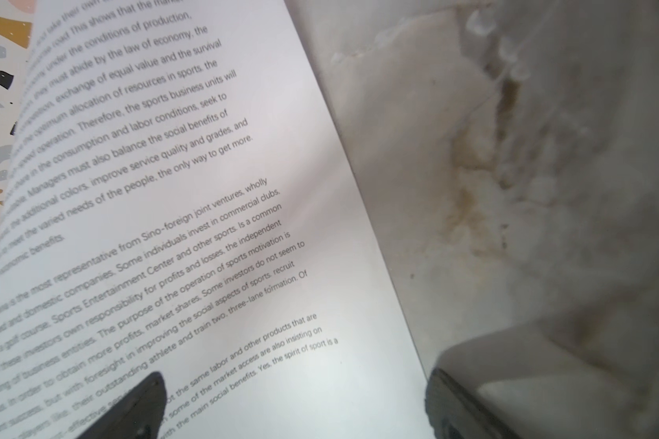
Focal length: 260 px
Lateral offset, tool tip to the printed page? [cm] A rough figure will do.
5 centimetres to the left
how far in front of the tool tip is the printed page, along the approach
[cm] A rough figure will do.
approximately 5 centimetres
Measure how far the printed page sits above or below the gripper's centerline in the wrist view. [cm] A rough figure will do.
2 centimetres up
